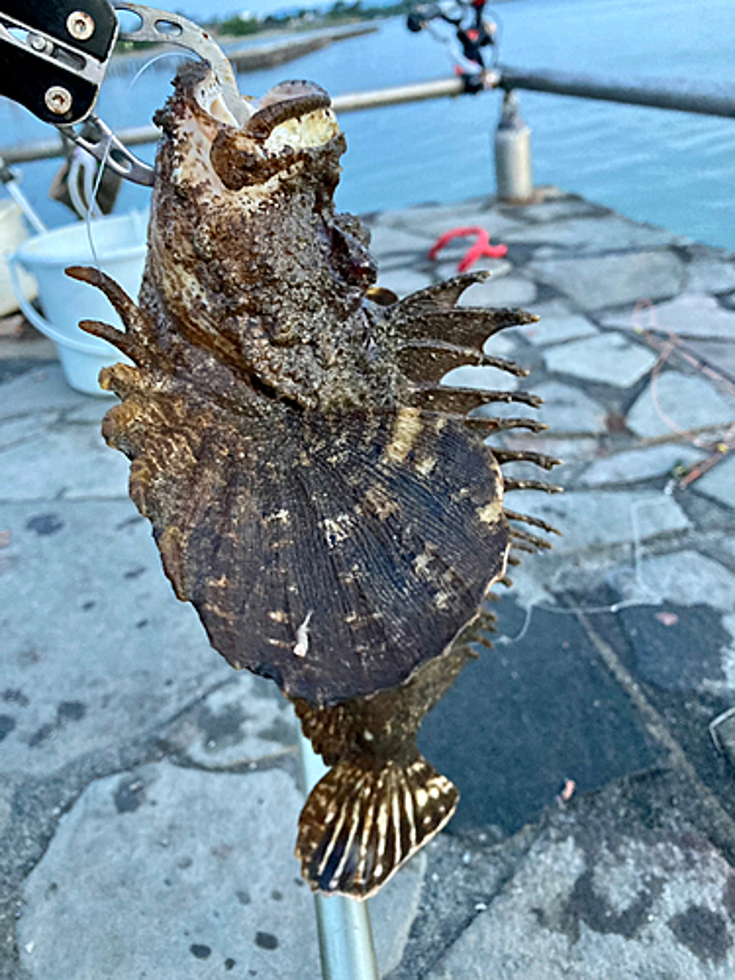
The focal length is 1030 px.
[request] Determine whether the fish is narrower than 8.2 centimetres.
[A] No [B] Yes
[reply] [A] No
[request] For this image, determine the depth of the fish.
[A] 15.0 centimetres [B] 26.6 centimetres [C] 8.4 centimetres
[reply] [B] 26.6 centimetres
